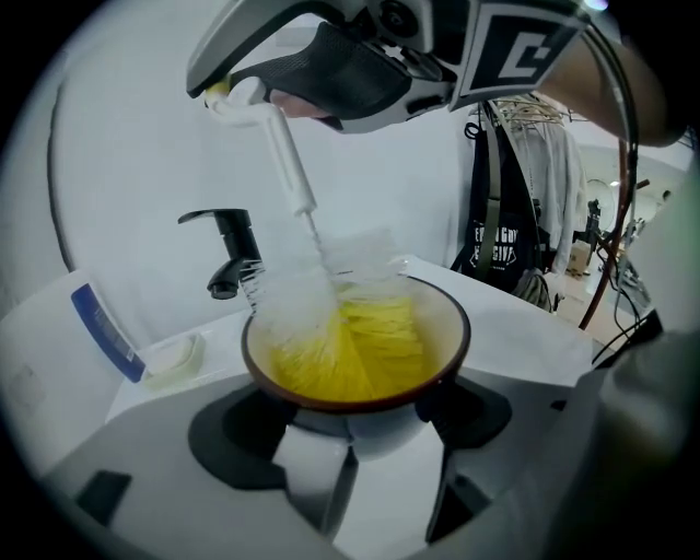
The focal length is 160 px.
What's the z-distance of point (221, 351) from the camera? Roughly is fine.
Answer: 21 centimetres.
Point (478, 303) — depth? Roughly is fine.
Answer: 22 centimetres.
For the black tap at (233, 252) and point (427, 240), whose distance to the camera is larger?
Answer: Point (427, 240).
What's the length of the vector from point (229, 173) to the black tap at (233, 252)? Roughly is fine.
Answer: 17 centimetres.
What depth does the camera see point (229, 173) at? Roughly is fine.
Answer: 22 centimetres.
